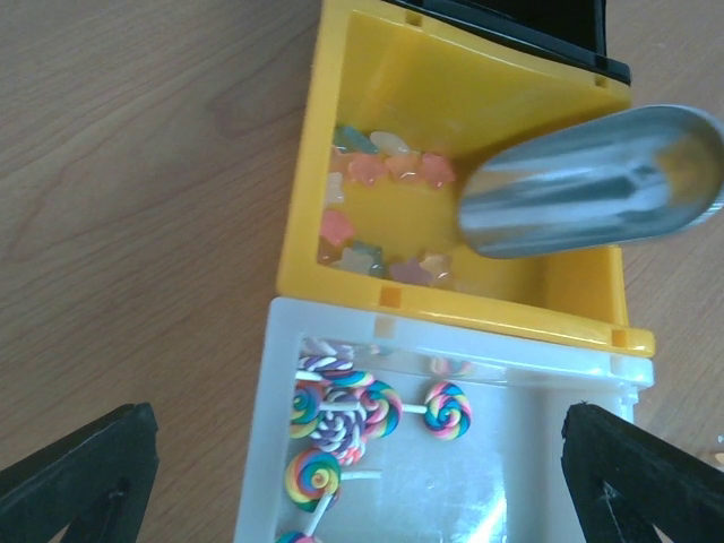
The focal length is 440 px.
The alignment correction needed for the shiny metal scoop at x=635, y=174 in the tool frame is 4.5 in right and 1.2 in up.
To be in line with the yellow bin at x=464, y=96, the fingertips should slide 1.8 in right.
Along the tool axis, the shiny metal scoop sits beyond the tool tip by 4.5 in.
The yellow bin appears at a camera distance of 7.9 in.
